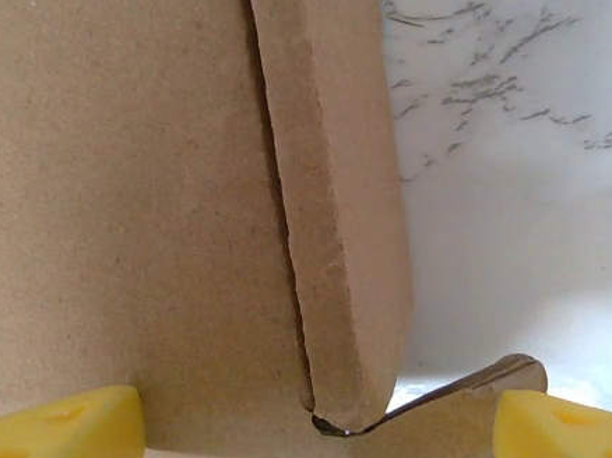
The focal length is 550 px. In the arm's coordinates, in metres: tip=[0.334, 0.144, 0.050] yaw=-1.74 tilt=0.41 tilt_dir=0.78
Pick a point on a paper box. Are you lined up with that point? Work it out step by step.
Paper box: at (64, 144)
Going straight down, the gripper lands at: (319, 416)
Offset right in the picture ≈ -0.047 m
Offset up in the picture ≈ 0.046 m
Picture right, in the arm's axes = (cos(yaw), sin(yaw)) = (cos(-1.74), sin(-1.74)) = (-0.168, -0.986)
Picture up, in the arm's axes = (-sin(yaw), cos(yaw)) = (0.986, -0.168)
Move = offset right × picture right + offset up × picture up = -0.047 × (-0.168, -0.986) + 0.046 × (0.986, -0.168) = (0.053, 0.039) m
Target = tip + move = (0.334, 0.144) + (0.053, 0.039) = (0.387, 0.183) m
Length of the move = √(0.053² + 0.039²) = 0.066 m
Lined up (within 0.02 m)? 0.066 ≥ 0.02, so no
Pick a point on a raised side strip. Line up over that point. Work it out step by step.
Raised side strip: at (336, 172)
Going straight down, the gripper lands at: (319, 416)
Offset right in the picture ≈ 0.002 m
Offset up in the picture ≈ 0.042 m
Picture right, in the arm's axes = (cos(yaw), sin(yaw)) = (cos(-1.74), sin(-1.74)) = (-0.168, -0.986)
Picture up, in the arm's axes = (-sin(yaw), cos(yaw)) = (0.986, -0.168)
Move = offset right × picture right + offset up × picture up = 0.002 × (-0.168, -0.986) + 0.042 × (0.986, -0.168) = (0.041, -0.009) m
Target = tip + move = (0.334, 0.144) + (0.041, -0.009) = (0.375, 0.135) m
Length of the move = √(0.041² + (-0.009)²) = 0.042 m
Lined up already (within 0.02 m)? 0.042 ≥ 0.02, so no
